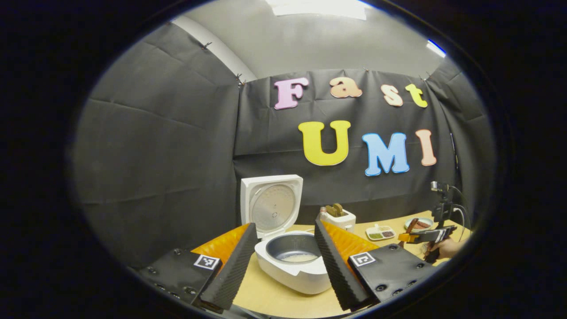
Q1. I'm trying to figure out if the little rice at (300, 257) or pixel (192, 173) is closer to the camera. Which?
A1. The little rice at (300, 257)

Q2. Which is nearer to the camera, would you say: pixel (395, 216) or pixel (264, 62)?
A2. Pixel (395, 216)

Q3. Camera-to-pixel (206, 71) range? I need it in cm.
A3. About 73.0 centimeters

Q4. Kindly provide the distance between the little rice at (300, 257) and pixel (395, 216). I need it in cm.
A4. About 75.8 centimeters

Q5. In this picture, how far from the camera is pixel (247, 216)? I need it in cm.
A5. About 41.8 centimeters

